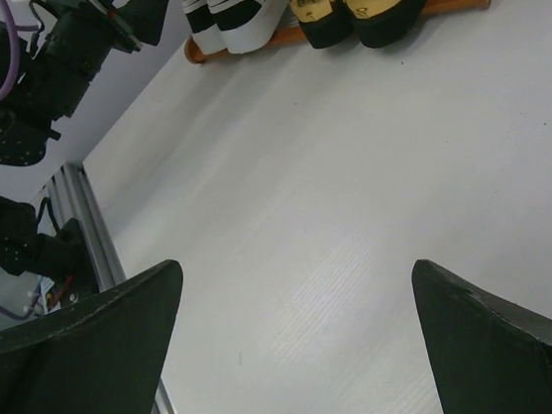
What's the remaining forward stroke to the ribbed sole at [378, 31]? 344 mm.
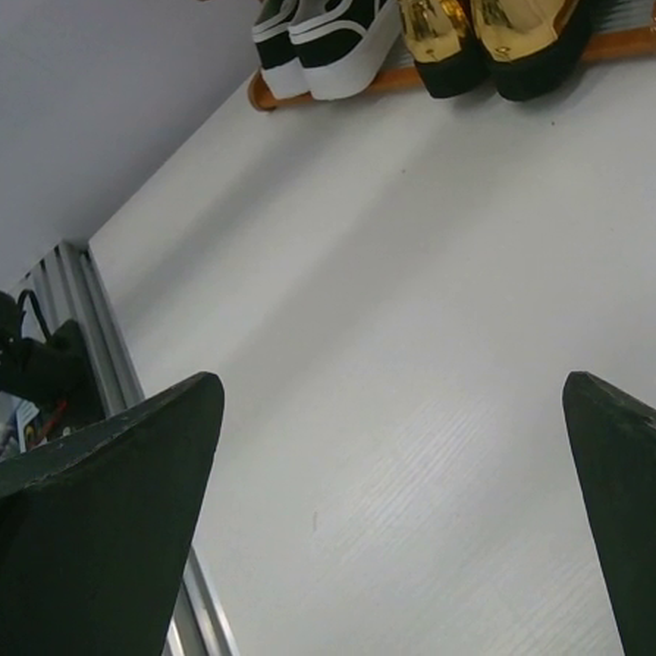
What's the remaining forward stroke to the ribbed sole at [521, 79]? 360 mm.
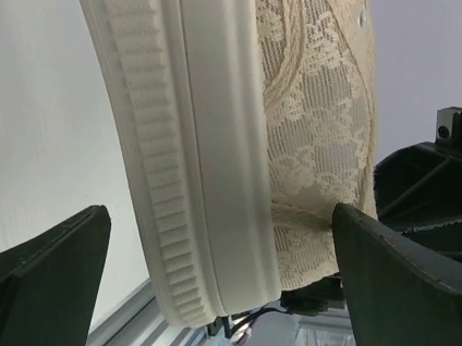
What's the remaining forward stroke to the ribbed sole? 6 mm.
